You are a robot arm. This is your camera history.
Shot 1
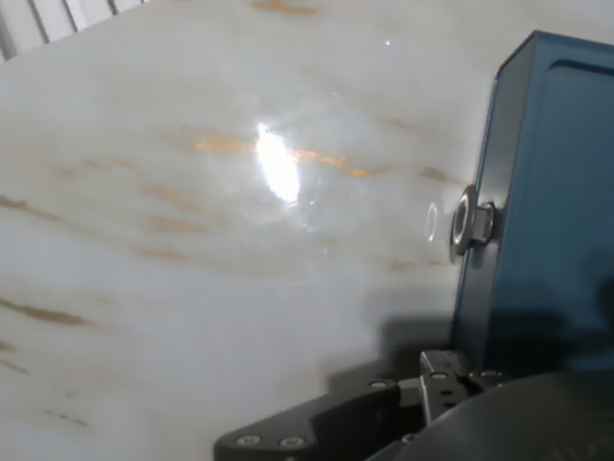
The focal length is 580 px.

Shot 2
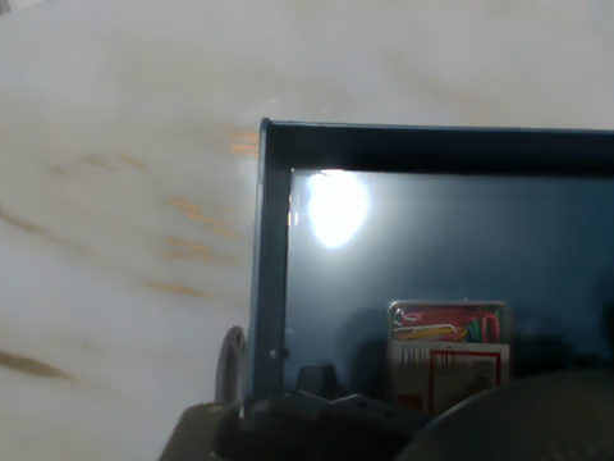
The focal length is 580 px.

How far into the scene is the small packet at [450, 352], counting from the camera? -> 9.2 inches
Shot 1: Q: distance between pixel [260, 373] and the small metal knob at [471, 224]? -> 6.3 inches
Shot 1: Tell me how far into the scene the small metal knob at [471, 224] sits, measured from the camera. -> 12.4 inches
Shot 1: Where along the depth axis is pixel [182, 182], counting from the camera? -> 14.6 inches
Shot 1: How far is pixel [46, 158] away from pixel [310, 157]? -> 6.5 inches
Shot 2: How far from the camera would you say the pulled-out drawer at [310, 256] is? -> 10.6 inches
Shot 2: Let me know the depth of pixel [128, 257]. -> 10.7 inches
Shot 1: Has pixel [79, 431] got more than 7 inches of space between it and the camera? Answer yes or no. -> yes
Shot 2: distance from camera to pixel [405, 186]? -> 10.6 inches
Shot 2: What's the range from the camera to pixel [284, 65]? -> 10.9 inches
